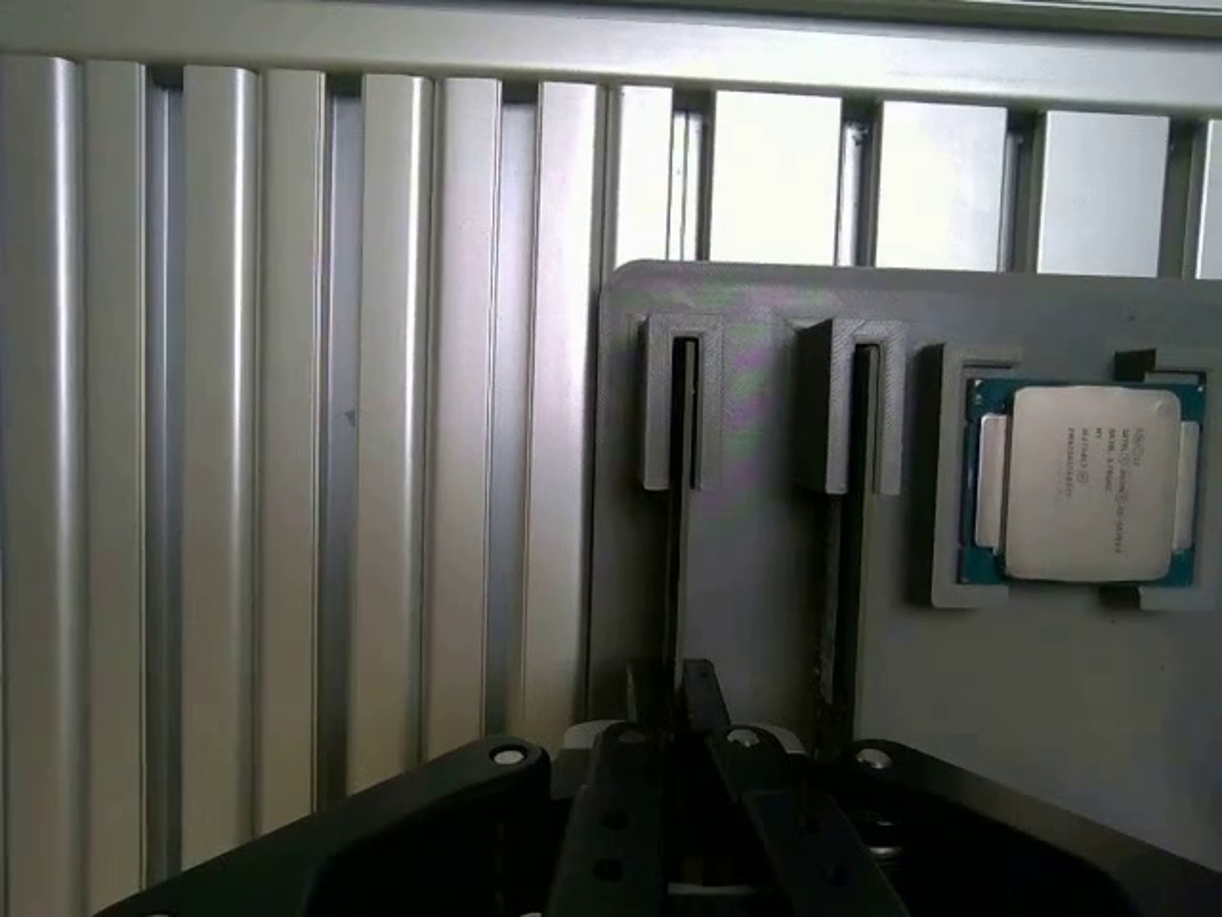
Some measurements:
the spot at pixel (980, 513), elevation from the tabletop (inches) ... 0.7
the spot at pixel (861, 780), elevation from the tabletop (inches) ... 3.2
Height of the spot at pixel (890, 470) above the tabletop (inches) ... 1.2
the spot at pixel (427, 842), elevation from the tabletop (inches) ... 3.5
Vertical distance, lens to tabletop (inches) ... 7.0
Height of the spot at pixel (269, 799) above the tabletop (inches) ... 0.0
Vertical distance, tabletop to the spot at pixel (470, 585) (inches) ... 0.0
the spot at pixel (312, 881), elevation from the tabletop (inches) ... 4.0
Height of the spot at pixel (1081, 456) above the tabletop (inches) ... 0.8
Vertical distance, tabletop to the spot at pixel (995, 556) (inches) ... 0.7
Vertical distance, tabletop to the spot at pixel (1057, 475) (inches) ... 0.8
